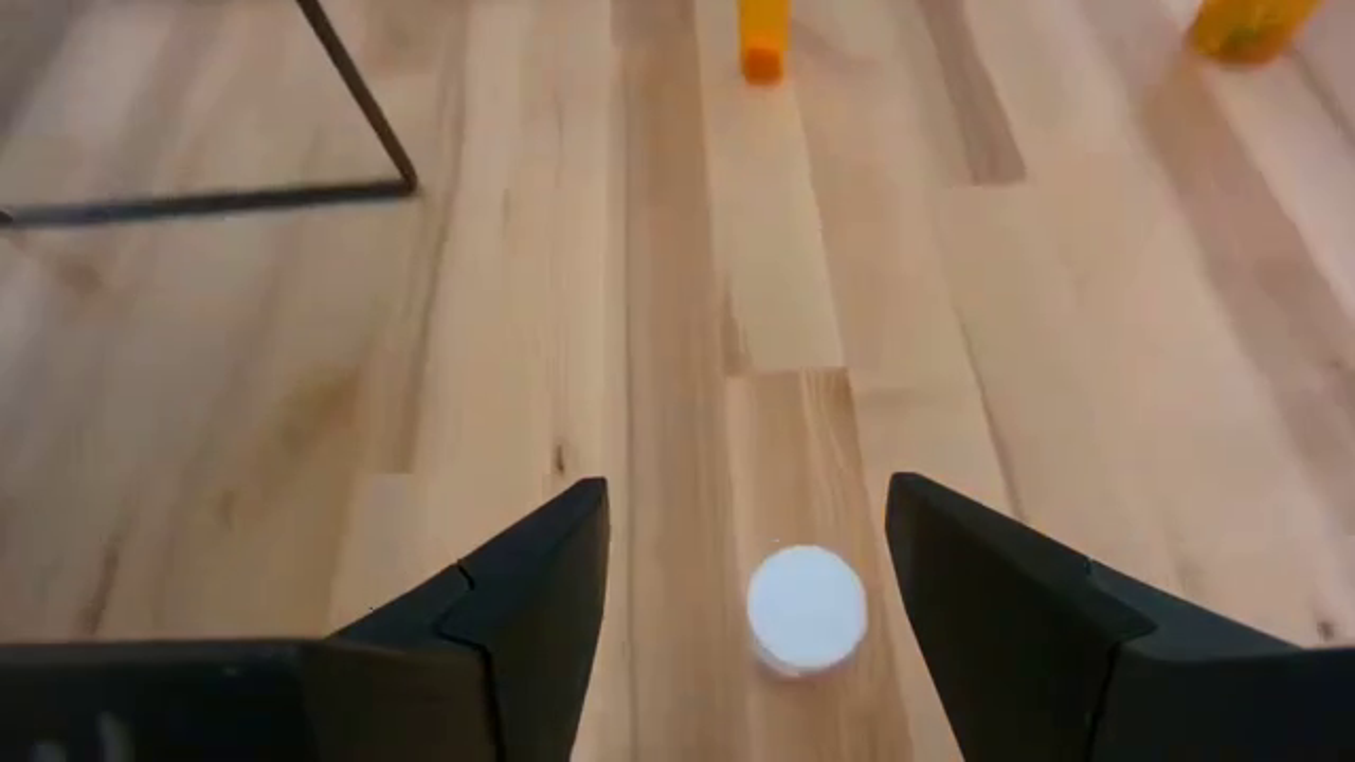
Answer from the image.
1. Which is closer: the white cap at (807, 593), the orange bottle at (1243, 30)?
the white cap
2. i wonder if the white cap at (807, 593) is wider than 1.4 cm
Yes or no?
yes
